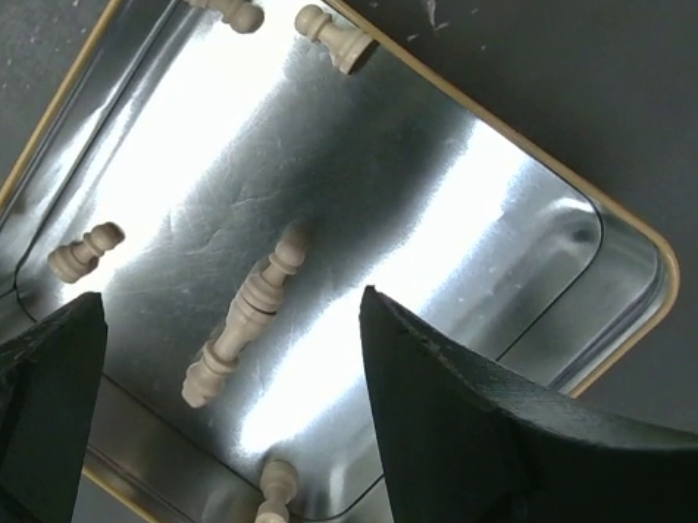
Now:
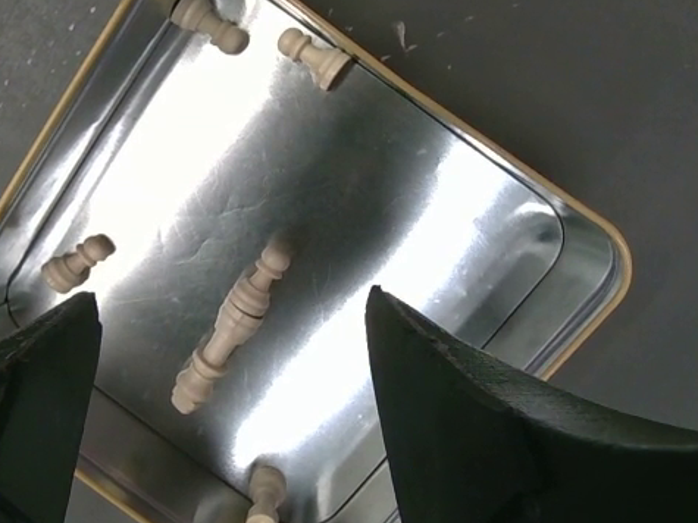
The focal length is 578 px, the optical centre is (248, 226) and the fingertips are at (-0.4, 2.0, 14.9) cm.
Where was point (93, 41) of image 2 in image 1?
[96, 19]
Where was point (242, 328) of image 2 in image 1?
[254, 325]
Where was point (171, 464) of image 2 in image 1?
[180, 456]
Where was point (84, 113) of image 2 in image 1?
[90, 95]
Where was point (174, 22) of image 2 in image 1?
out of view
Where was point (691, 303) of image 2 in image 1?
out of view
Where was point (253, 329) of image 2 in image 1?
[265, 326]
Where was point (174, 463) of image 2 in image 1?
[183, 454]
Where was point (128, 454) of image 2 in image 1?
[137, 446]
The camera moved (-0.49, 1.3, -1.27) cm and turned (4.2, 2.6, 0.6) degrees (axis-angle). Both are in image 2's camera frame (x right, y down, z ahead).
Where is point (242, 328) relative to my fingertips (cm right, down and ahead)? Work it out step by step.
In image 1: (254, 325)
Lens distortion: small
Corrected for the turn = (254, 325) rotated by (-4.2, -2.6, -0.6) degrees = (229, 369)
Disparity in y = 369 - 328 = 41 px
Pixels from centre = 369 - 226 = 143 px
Depth = (focal length · move down - pixels from centre · move ahead) / disparity = (578 · 1.3 - 143 · (-1.27)) / 41 = (751.4 - (-181.61)) / 41 = 933.01 / 41 = 22.8 cm
Right of the camera = (x - centre x) · depth / focal length = (242 - 248) · 22.8 / 578 = -0.2 cm
Down from the camera = (y - centre y) · depth / focal length = (328 - 226) · 22.8 / 578 = 4.0 cm
Offset = (right, down, depth) - fingertips = (-0.2, 4.0, 22.8) - (-0.4, 2.0, 14.9) = (0.2, 2.0, 7.9) cm
If I closed now, would that point be between the fingertips? no
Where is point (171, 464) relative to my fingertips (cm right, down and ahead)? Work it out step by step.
In image 1: (180, 456)
Lens distortion: small
Corrected for the turn = (180, 456) rotated by (-4.2, -2.6, -0.6) degrees = (153, 509)
Disparity in y = 509 - 464 = 45 px
Pixels from centre = 509 - 226 = 283 px
Depth = (focal length · move down - pixels from centre · move ahead) / disparity = (578 · 1.3 - 283 · (-1.27)) / 45 = (751.4 - (-359.41)) / 45 = 1110.81 / 45 = 24.7 cm
Right of the camera = (x - centre x) · depth / focal length = (171 - 248) · 24.7 / 578 = -3.3 cm
Down from the camera = (y - centre y) · depth / focal length = (464 - 226) · 24.7 / 578 = 10.2 cm
Offset = (right, down, depth) - fingertips = (-3.3, 10.2, 24.7) - (-0.4, 2.0, 14.9) = (-2.9, 8.2, 9.8) cm
If I closed now, would that point be between the fingertips? no
